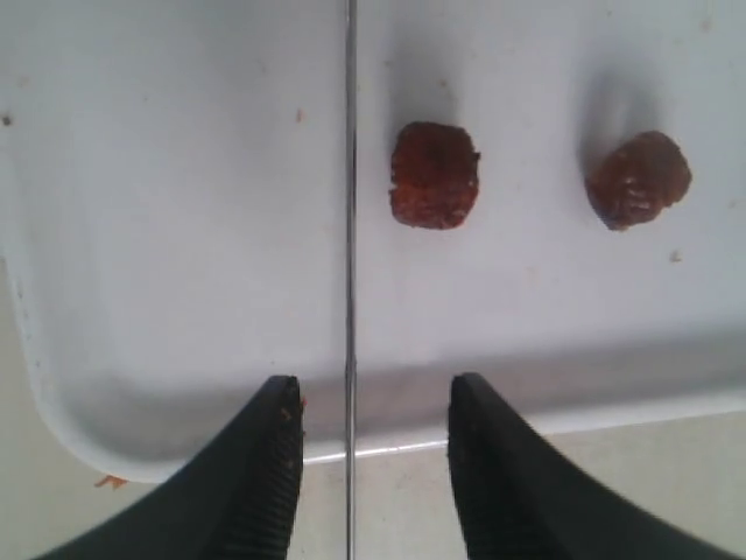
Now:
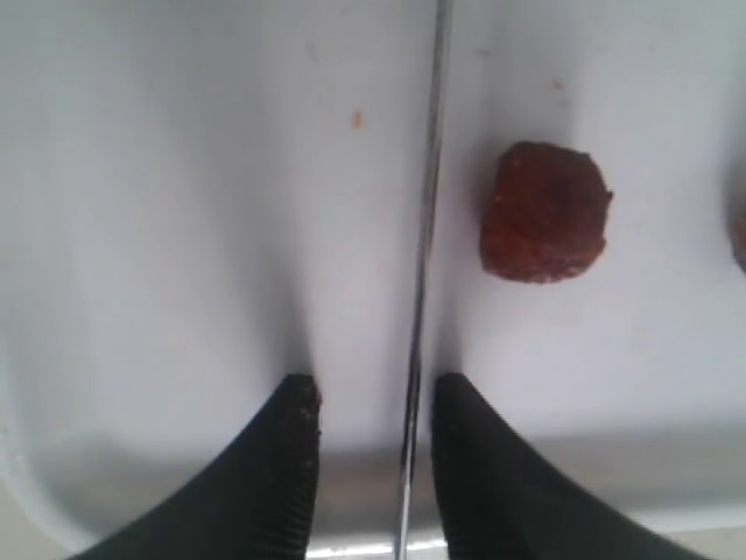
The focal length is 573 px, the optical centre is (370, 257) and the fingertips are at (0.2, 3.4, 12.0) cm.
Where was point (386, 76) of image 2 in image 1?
[316, 82]
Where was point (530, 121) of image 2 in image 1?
[425, 111]
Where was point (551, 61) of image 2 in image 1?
[437, 66]
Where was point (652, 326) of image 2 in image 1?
[535, 266]
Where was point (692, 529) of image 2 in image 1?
[580, 429]
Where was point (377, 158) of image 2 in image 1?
[314, 143]
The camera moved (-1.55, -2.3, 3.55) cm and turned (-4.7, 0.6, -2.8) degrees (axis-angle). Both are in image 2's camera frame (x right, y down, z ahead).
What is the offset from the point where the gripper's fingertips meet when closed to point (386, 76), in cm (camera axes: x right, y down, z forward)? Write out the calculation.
In image 1: (316, 82)
Lens distortion: small
Without the rotation = (316, 82) rotated by (4.7, -0.6, 2.8) degrees = (318, 26)
Shift in x = 318 − 386 = -68 px
Pixels from centre = 318 − 370 = -52 px
Depth = (focal length × move right − pixels from centre × move ahead) ÷ shift = (573 × (-1.55) − (-52) × 3.55) ÷ (-68) = (-888.15 − (-184.6)) ÷ (-68) = -703.55 ÷ (-68) = 10.3 cm
Right of the camera = (x − centre x) × depth ÷ focal length = (386 − 370) × 10.3 ÷ 573 = 0.3 cm
Down from the camera = (y − centre y) × depth ÷ focal length = (76 − 257) × 10.3 ÷ 573 = -3.3 cm
Offset = (right, down, depth) − fingertips = (0.3, -3.3, 10.3) − (0.2, 3.4, 12.0) = (0.1, -6.7, -1.7) cm
Between the fingers? no
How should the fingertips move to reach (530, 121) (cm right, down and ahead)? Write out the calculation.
In image 1: (425, 111)
Lens distortion: small
Without the rotation = (425, 111) rotated by (4.7, -0.6, 2.8) degrees = (429, 63)
Shift in x = 429 − 530 = -101 px
Pixels from centre = 429 − 370 = 59 px
Depth = (focal length × move right − pixels from centre × move ahead) ÷ shift = (573 × (-1.55) − 59 × 3.55) ÷ (-101) = (-888.15 − 209.45) ÷ (-101) = -1097.6 ÷ (-101) = 10.9 cm
Right of the camera = (x − centre x) × depth ÷ focal length = (530 − 370) × 10.9 ÷ 573 = 3.0 cm
Down from the camera = (y − centre y) × depth ÷ focal length = (121 − 257) × 10.9 ÷ 573 = -2.6 cm
Offset = (right, down, depth) − fingertips = (3.0, -2.6, 10.9) − (0.2, 3.4, 12.0) = (2.8, -6.0, -1.1) cm
Between the fingers? no
